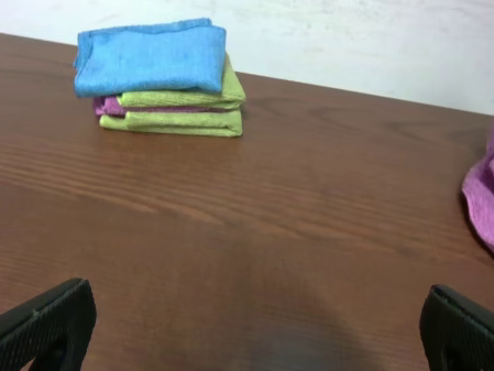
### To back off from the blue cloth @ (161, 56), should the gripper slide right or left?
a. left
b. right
b

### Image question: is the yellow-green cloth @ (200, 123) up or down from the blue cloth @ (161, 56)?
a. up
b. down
b

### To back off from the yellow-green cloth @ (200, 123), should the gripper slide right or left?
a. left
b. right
b

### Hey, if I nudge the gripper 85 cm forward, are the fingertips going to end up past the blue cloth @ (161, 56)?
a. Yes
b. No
a

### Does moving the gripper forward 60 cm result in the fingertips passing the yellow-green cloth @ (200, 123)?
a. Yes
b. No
a

